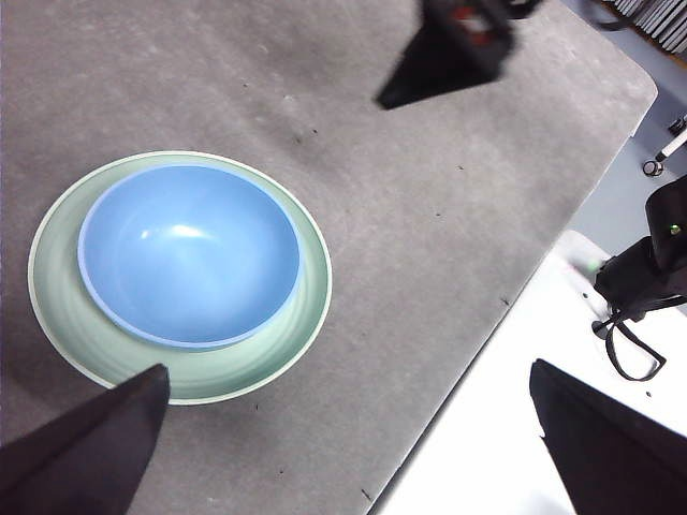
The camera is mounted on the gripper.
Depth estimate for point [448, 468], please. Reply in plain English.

Its depth is about 14 inches.

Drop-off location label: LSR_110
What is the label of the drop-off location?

LSR_110

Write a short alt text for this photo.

A blue bowl sits in a pale green dish on a grey tabletop, with dark gripper parts at the edges of the view.

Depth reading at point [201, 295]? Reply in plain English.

Looks like 14 inches.

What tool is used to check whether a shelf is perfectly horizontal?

A spirit level

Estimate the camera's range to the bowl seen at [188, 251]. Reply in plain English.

It's roughly 14 inches from the lens.

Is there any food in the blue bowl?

No, the blue bowl is empty.

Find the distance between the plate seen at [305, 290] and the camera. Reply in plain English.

Looks like 15 inches.

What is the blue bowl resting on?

The blue bowl is resting on a pale green plate or shallow dish.

